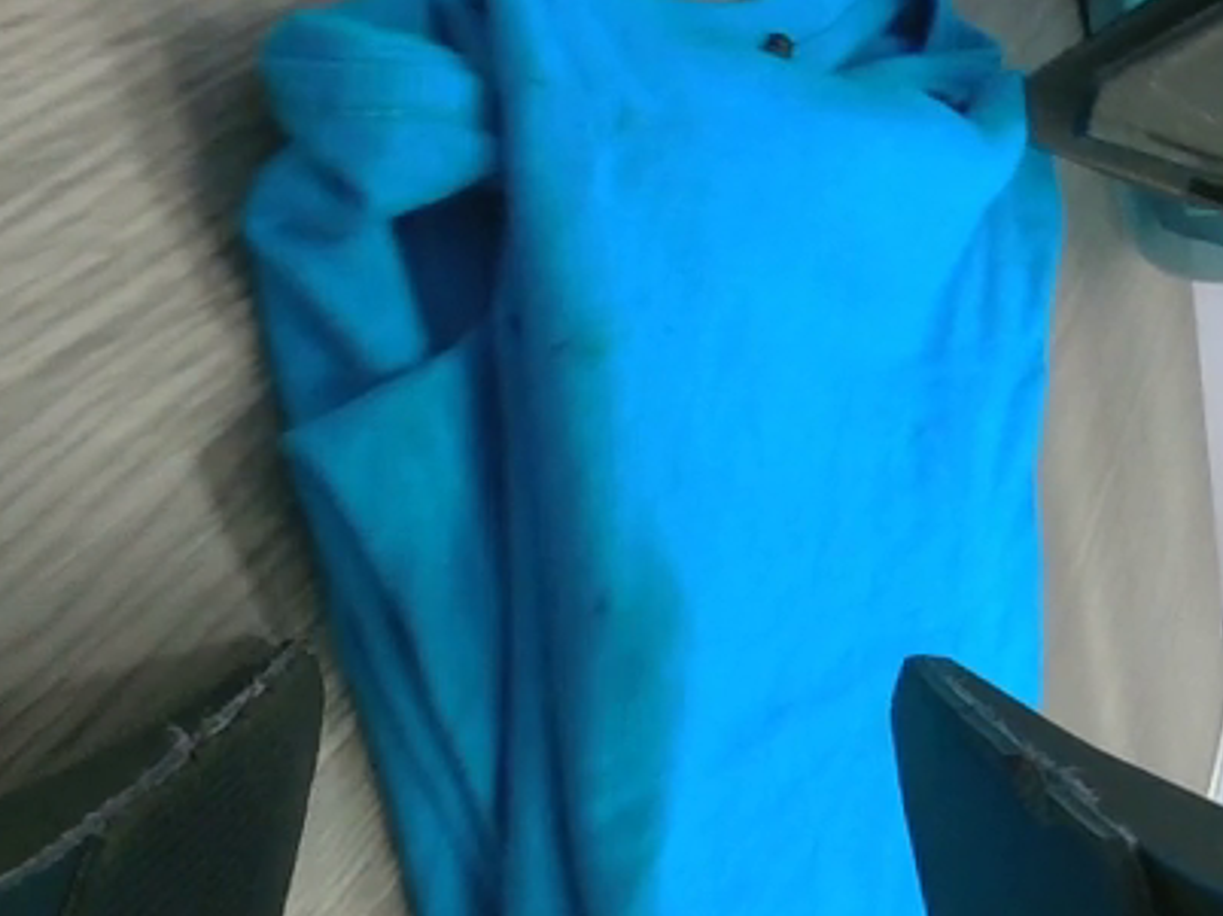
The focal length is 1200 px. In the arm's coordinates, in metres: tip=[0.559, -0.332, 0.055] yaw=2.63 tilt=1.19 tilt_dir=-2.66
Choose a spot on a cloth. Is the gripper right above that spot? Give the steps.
Cloth: pixel (652, 293)
Going straight down, the gripper lands at: (596, 660)
Offset right in the image: about 0.004 m
Offset up in the image: about 0.047 m
Image right, in the arm's axes = (cos(yaw), sin(yaw)) = (cos(2.63), sin(2.63)) = (-0.872, 0.490)
Image up, in the arm's axes = (-sin(yaw), cos(yaw)) = (-0.490, -0.872)
Move = offset right * image right + offset up * image up = 0.004 * (-0.872, 0.490) + 0.047 * (-0.490, -0.872) = (-0.027, -0.039) m
Target = tip + move = (0.559, -0.332) + (-0.027, -0.039) = (0.532, -0.371) m
Length of the move = sqrt((-0.027)^2 + (-0.039)^2) = 0.047 m
Lined up (within 0.02 m)? 0.047 >= 0.02, so no
